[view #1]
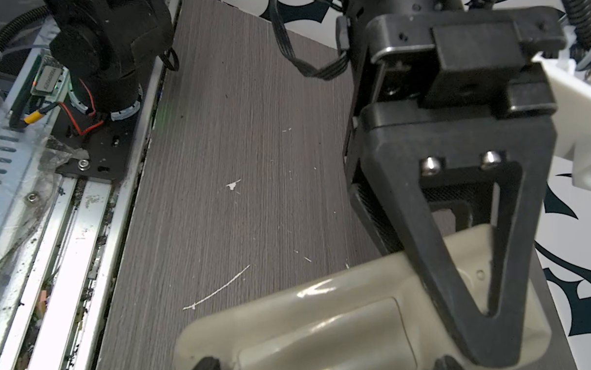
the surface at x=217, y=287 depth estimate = 361 mm.
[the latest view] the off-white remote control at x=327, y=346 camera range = 108 mm.
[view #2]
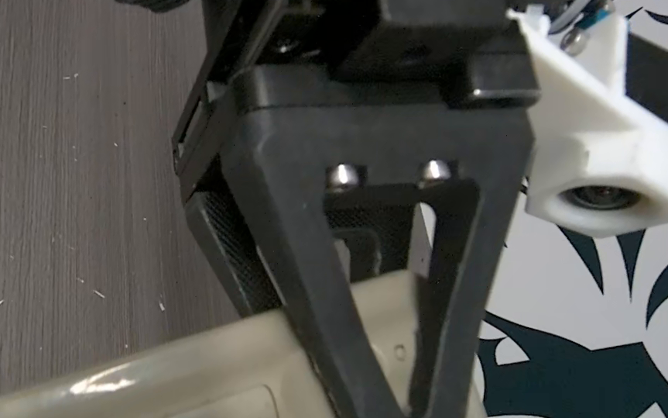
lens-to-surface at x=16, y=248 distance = 324 mm.
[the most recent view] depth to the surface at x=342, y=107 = 114 mm.
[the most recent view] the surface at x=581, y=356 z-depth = 697 mm.
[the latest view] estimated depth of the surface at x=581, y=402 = 687 mm.
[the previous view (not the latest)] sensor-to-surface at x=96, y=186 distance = 362 mm.
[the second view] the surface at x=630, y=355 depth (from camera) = 674 mm.
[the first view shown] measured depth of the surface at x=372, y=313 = 110 mm.
